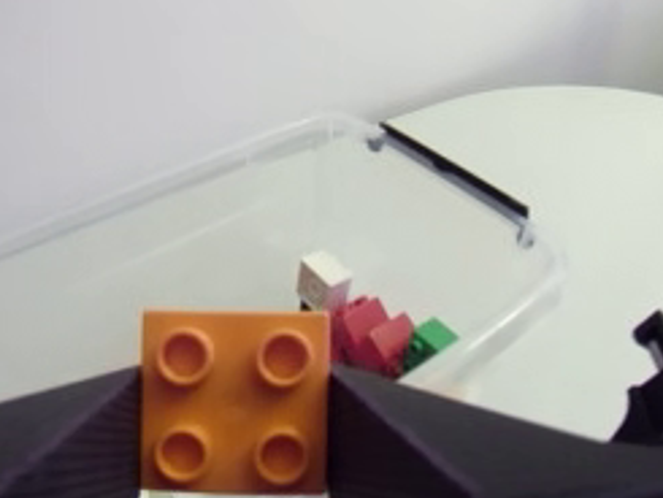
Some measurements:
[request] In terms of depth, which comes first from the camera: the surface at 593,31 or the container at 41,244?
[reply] I'd say the container at 41,244.
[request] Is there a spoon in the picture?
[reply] No, there isn't.
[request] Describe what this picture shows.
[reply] A gripper with dark fingers holds an orange toy brick in front of a clear plastic container on a white table, with white, red and green bricks inside the container.
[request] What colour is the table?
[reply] White.
